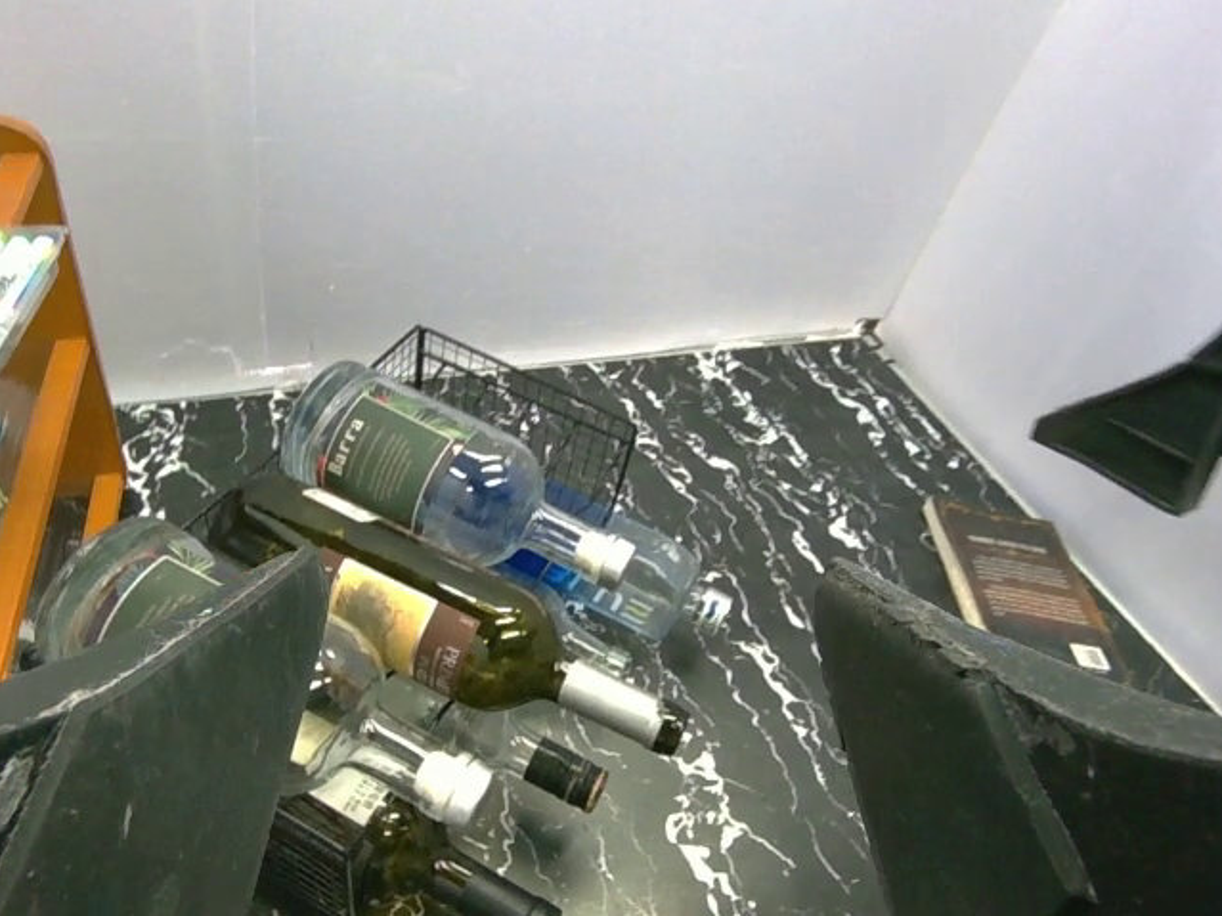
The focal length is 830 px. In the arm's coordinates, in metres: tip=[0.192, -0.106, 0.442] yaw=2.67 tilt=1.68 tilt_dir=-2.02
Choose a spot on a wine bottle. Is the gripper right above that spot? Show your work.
Wine bottle: at (387, 448)
Going straight down, the gripper lands: below the picture
Offset right in the picture: about -0.065 m
Offset up in the picture: about 0.277 m
Picture right, in the arm's axes = (cos(yaw), sin(yaw)) = (cos(2.67), sin(2.67)) = (-0.891, 0.454)
Picture up, in the arm's axes = (-sin(yaw), cos(yaw)) = (-0.454, -0.891)
Move = offset right * picture right + offset up * picture up = -0.065 * (-0.891, 0.454) + 0.277 * (-0.454, -0.891) = (-0.068, -0.276) m
New position = tip + move = (0.192, -0.106) + (-0.068, -0.276) = (0.124, -0.382) m
Distance to move = sqrt((-0.068)^2 + (-0.276)^2) = 0.284 m
Lined up (within 0.02 m)? 0.284 >= 0.02, so no
